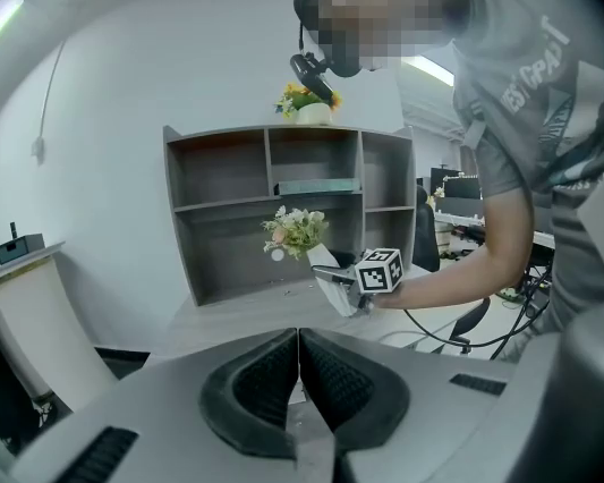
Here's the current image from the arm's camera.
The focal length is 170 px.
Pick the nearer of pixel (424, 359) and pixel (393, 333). Pixel (424, 359).
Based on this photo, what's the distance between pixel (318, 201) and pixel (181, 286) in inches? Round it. Approx. 29 in.
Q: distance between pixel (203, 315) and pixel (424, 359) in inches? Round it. Approx. 23 in.
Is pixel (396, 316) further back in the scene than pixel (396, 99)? No.
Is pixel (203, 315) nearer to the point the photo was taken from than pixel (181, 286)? Yes.
